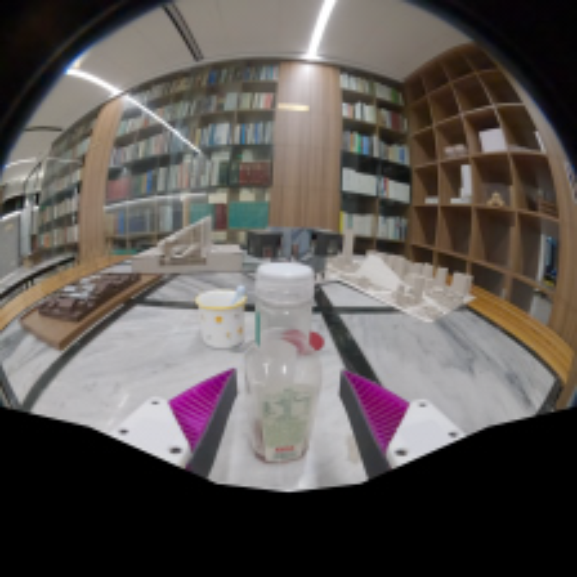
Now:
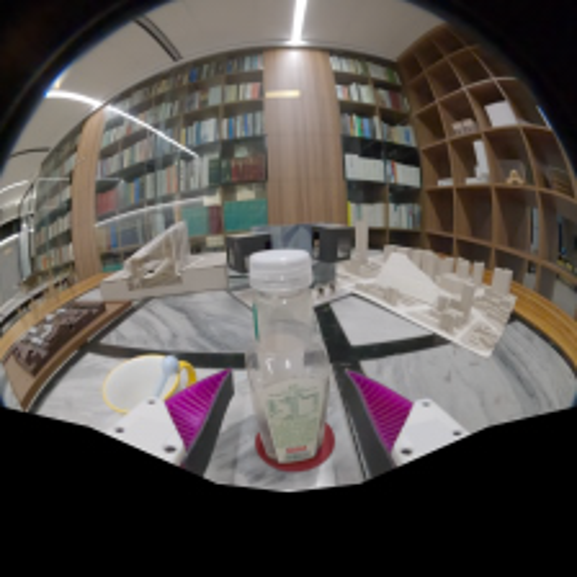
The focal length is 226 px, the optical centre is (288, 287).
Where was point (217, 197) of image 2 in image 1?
[224, 196]
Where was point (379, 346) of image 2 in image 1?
[351, 308]
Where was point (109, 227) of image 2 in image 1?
[118, 213]
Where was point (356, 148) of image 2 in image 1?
[354, 163]
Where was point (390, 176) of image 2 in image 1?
[382, 191]
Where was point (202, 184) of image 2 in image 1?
[211, 182]
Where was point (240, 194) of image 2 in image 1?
[242, 195]
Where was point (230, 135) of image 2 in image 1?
[241, 140]
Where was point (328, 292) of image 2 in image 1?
[319, 277]
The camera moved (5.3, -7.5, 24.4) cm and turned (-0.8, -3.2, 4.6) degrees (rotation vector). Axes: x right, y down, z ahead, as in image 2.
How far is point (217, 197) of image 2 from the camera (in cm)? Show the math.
In image 1: (224, 196)
Lens distortion: too large to triangulate
Estimated depth ≈ 203.4 cm
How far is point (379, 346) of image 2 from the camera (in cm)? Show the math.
In image 1: (351, 308)
Lens distortion: too large to triangulate
Estimated depth ≈ 39.0 cm
